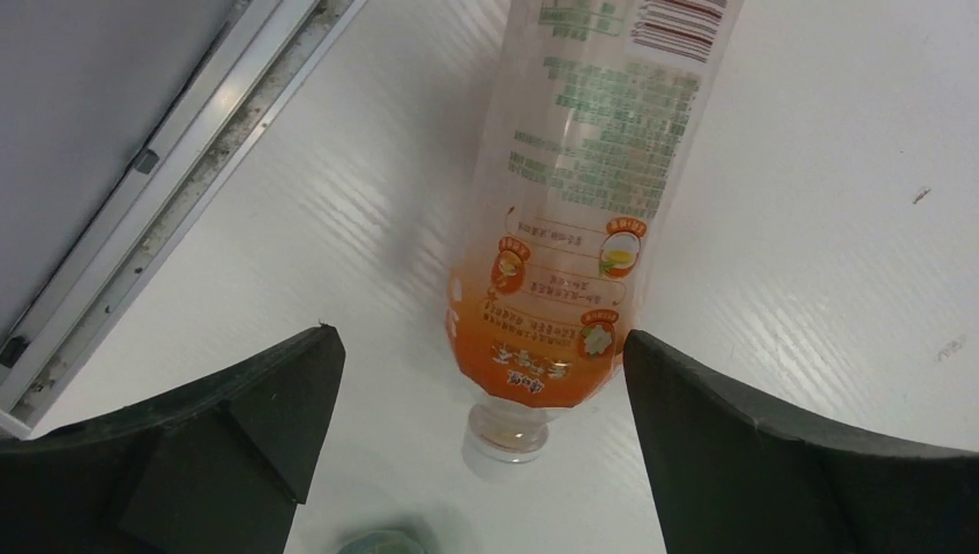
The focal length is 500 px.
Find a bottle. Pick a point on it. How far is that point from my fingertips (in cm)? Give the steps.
Where the fingertips would meet: pixel (480, 338), depth ≈ 14.9 cm
Bottle: pixel (610, 62), depth ≈ 12.3 cm
Forward = object depth - fingertip depth = 12.3 - 14.9 = -2.6 cm
Right of the fingertips ≈ 3.3 cm
Down from the fingertips ≈ -7.1 cm
Distance = sqrt(forward^2 + right^2 + down^2) = sqrt((-2.6)^2 + 3.3^2 + (-7.1)^2) = 8.2 cm
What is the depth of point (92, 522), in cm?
6.0
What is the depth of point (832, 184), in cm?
19.2
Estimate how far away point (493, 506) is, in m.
0.249
